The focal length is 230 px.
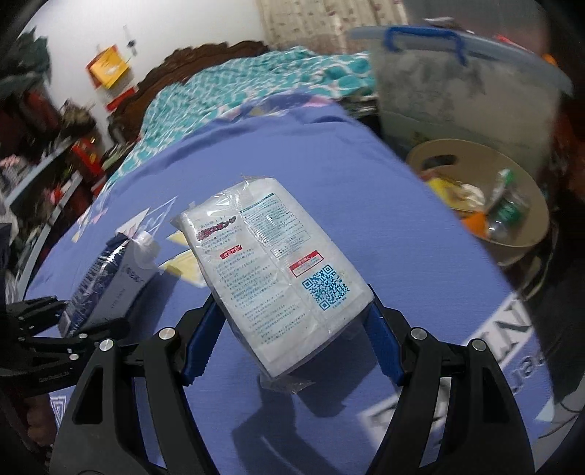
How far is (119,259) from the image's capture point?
0.473ft

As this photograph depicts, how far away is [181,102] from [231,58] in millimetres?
769

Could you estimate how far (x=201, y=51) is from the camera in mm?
1494

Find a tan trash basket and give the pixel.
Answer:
(527, 197)

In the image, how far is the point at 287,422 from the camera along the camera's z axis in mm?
98

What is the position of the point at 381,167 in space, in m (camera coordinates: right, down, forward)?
(0.097, -0.073, 0.224)

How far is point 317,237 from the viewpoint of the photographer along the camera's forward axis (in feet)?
0.344

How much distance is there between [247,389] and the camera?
117mm

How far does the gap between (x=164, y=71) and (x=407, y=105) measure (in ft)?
7.309

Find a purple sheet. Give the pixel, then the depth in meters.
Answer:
(329, 154), 0.274 meters

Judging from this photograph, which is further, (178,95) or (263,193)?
(178,95)

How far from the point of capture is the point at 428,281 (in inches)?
5.18

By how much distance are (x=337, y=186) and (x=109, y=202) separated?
1.910 feet

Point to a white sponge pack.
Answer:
(271, 270)

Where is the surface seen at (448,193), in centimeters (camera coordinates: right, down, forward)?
(17.2, -4.5, 20.3)

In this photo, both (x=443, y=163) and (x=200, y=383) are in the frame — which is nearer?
(x=200, y=383)

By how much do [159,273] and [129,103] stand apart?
91.12 inches

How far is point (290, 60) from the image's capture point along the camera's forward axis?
1.156m

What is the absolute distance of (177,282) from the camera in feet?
0.635

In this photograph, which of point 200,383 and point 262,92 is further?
point 262,92

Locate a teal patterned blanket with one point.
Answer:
(227,84)

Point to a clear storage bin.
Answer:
(464, 84)
